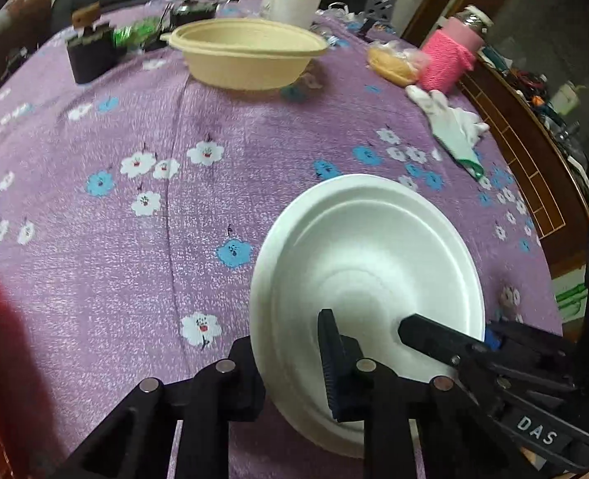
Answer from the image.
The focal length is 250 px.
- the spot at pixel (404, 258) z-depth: 14 cm.
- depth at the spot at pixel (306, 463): 10 cm.
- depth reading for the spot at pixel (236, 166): 16 cm.
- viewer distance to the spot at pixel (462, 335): 10 cm.
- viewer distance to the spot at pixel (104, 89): 16 cm.
